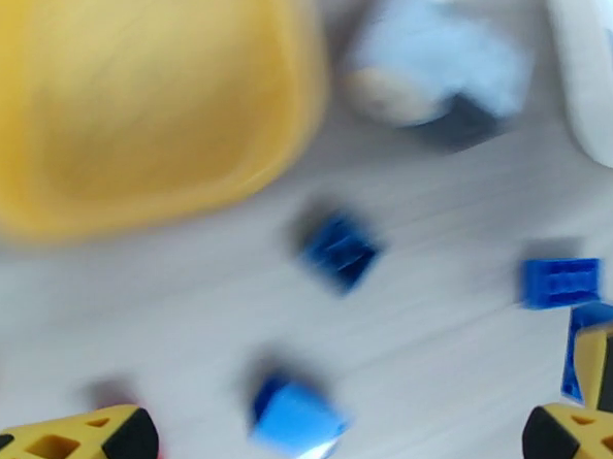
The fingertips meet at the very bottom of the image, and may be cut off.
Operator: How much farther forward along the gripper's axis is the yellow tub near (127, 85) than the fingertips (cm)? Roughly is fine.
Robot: 16 cm
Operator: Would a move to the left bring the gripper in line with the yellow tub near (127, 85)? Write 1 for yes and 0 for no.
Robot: 1
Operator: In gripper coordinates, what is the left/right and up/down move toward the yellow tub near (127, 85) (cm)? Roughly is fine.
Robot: 11 cm to the left, 6 cm up
